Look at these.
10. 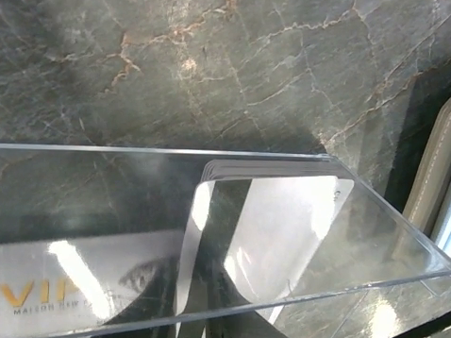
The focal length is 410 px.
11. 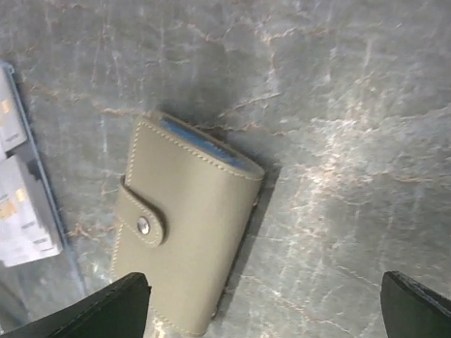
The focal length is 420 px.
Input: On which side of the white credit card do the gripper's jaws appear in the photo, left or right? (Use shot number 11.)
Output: Right
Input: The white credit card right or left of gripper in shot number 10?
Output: Left
